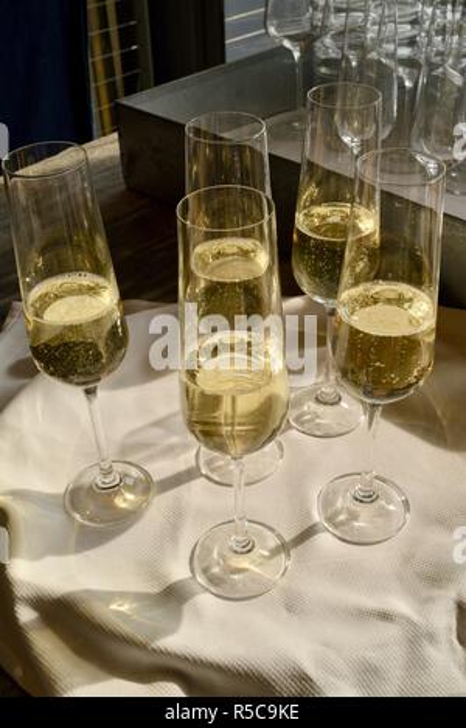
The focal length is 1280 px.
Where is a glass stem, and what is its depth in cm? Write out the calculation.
Position in the image: (101, 444)
Endpoints: (89, 387), (109, 489)
Size in the image = sqrt((109 - 89)^2 + (489 - 387)^2) = 104 px
True size: about 6.8 cm
Distance from the camera = focal length * true size / size in the image = 1280 * 6.8 / 104 = 83.7 cm
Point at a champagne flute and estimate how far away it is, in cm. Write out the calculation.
Position in the image: (233, 368)
Endpoints: (227, 185), (243, 598)
Size in the image = sqrt((243 - 227)^2 + (598 - 185)^2) = 413 px
True size: about 23.0 cm
Distance from the camera = focal length * true size / size in the image = 1280 * 23.0 / 413 = 71.3 cm
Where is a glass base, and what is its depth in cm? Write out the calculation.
Position in the image: (236, 565)
Endpoints: (191, 567), (289, 558)
Size in the image = sqrt((289 - 191)^2 + (567 - 558)^2) = 98 px
True size: about 5.9 cm
Distance from the camera = focal length * true size / size in the image = 1280 * 5.9 / 98 = 77.1 cm
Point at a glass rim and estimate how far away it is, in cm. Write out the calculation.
Position in the image: (226, 230)
Endpoints: (177, 211), (274, 207)
Size in the image = sqrt((274 - 177)^2 + (211 - 207)^2) = 97 px
True size: about 5.2 cm
Distance from the camera = focal length * true size / size in the image = 1280 * 5.2 / 97 = 68.6 cm
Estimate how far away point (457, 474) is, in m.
0.81
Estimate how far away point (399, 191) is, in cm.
73.2
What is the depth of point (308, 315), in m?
0.97
